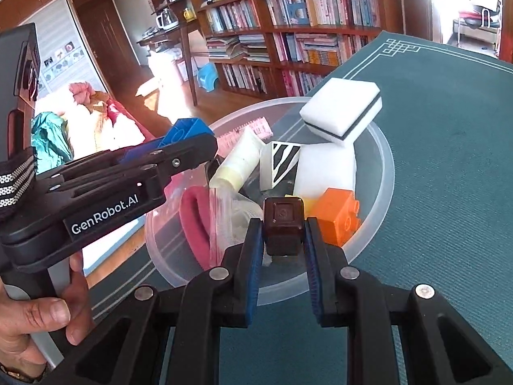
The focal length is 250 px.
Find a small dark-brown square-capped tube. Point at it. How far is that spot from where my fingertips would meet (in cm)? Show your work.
Where the fingertips would meet: at (282, 230), depth ≈ 12.9 cm
Small dark-brown square-capped tube: at (283, 225), depth ≈ 11.3 cm
Ahead = object depth - fingertip depth = 11.3 - 12.9 = -1.6 cm
Right of the fingertips ≈ 0.0 cm
Down from the fingertips ≈ -0.7 cm
Total distance = √(ahead² + right² + down²) = √((-1.6)² + 0.0² + (-0.7)²) = 1.7 cm
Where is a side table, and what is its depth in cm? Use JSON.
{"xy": [171, 33], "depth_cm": 183.2}
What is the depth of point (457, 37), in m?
2.116
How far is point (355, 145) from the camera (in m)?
0.215
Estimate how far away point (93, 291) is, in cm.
18.5
